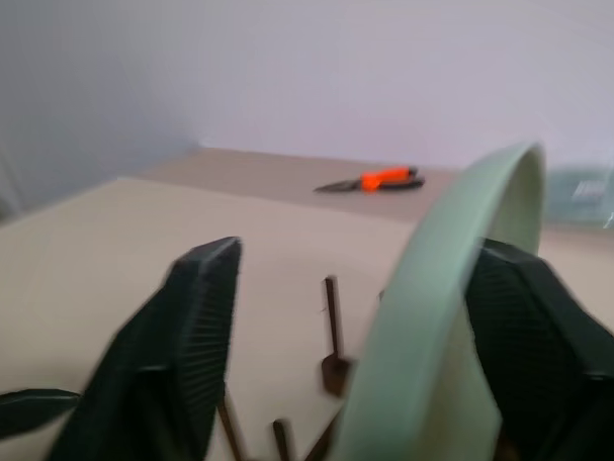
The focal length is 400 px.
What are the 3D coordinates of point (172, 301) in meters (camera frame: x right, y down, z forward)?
(-0.023, 0.012, 0.069)

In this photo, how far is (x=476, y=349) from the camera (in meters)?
0.082

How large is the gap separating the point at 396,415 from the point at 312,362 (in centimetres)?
23.6

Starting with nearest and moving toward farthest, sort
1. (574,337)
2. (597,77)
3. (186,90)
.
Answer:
1. (574,337)
2. (597,77)
3. (186,90)

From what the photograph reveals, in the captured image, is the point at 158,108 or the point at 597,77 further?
the point at 158,108

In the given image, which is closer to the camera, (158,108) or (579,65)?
(579,65)

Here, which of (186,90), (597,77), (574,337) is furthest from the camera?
(186,90)

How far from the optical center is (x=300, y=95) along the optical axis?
0.701m

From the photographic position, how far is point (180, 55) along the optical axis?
0.789 m

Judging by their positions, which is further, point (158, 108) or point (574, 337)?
point (158, 108)

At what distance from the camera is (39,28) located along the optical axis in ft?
2.948

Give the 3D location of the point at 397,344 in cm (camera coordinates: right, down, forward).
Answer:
(1.7, 2.2, 7.7)

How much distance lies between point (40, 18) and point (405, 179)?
0.892 meters

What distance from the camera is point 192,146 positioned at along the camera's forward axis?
0.871 m

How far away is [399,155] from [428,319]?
2.014ft

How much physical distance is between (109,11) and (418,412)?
97.8 cm

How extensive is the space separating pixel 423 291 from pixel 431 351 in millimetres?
12

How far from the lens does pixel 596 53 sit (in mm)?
474

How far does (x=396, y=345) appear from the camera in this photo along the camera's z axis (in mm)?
77

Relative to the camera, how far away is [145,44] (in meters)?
0.811

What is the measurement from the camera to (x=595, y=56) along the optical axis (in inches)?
18.74

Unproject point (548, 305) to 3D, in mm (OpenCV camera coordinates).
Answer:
(40, 13, 66)

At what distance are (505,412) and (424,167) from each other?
60.0 centimetres
